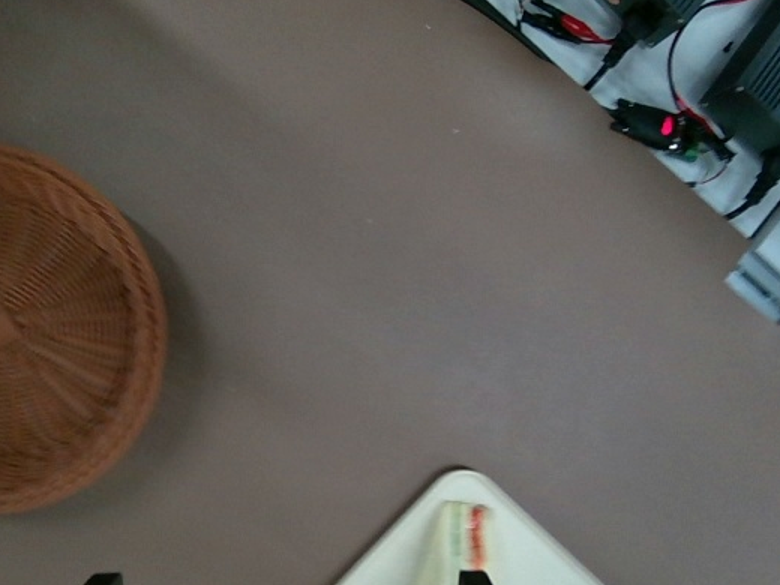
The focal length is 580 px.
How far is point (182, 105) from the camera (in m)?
0.497
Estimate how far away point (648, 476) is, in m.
0.559
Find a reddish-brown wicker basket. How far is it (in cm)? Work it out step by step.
Pixel: (27, 312)
Opposite edges: (27, 152), (27, 507)
Apparent size = 507 - 152 = 355 px
True size: about 28.0 cm
Distance = focal length * true size / apparent size = 580 * 28.0 / 355 = 45.7 cm
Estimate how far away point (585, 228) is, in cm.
53.5
